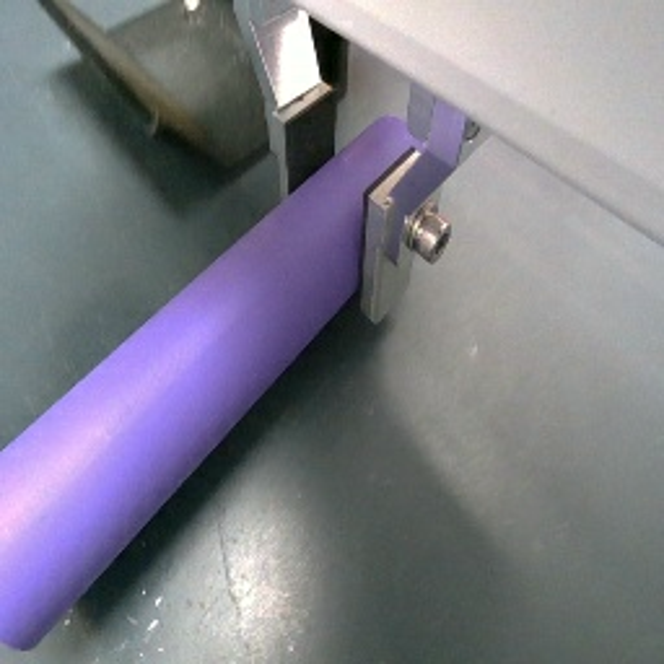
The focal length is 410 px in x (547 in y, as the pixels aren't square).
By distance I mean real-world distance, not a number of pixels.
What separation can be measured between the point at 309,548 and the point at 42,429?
78 millimetres

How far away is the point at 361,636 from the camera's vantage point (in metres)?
0.111

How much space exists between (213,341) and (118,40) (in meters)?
0.179

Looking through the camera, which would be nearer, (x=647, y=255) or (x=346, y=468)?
(x=346, y=468)

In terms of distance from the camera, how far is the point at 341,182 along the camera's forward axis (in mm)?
145

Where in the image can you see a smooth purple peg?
[182,416]

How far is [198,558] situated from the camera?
0.119m

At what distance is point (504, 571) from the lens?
0.389 ft

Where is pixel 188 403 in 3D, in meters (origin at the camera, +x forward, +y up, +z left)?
(0.116, -0.015, 0.039)

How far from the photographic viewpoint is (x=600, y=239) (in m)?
0.176

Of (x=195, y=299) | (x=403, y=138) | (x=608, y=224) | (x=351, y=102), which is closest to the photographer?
(x=195, y=299)

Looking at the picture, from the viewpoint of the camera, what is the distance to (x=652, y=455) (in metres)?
0.135

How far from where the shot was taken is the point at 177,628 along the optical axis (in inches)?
4.39

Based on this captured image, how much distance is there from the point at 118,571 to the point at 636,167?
138mm

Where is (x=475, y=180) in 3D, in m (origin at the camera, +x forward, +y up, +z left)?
(0.191, 0.054, -0.072)

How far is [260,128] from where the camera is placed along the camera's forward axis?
0.637ft

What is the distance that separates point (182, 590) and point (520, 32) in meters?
0.126

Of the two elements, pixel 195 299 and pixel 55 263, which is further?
pixel 55 263
